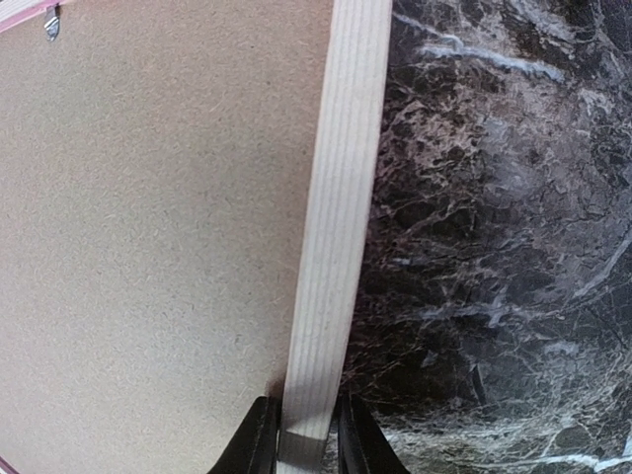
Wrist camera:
true distance the speckled brown fibreboard backing @ <147, 248> to the spot at pixel <374, 451>: 8.6cm
true distance the spot at pixel <508, 418> to the spot at pixel <578, 413>: 3.3cm
true distance the spot at pixel <386, 413> to the spot at pixel <253, 431>: 5.1cm
true distance the spot at pixel <114, 319> to the spot at pixel <453, 345>: 11.4cm
the speckled brown fibreboard backing @ <147, 248> observed depth: 9.9cm
the spot at pixel <578, 413> camera range: 8.7cm
the spot at pixel <453, 345> depth: 9.4cm
sensor-to-spot at pixel <374, 451> distance: 6.2cm
